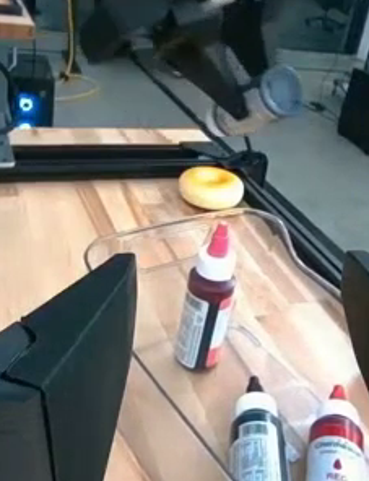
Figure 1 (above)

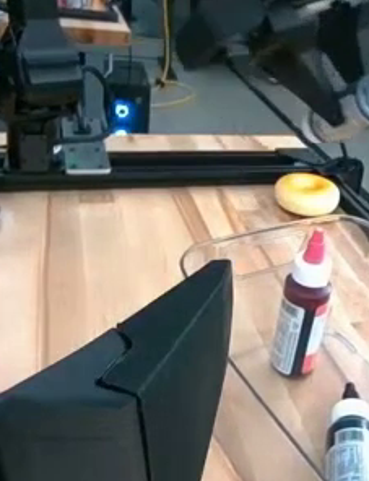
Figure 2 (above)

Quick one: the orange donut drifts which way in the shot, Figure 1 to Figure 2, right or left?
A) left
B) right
B
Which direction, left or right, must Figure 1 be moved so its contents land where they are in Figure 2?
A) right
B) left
A
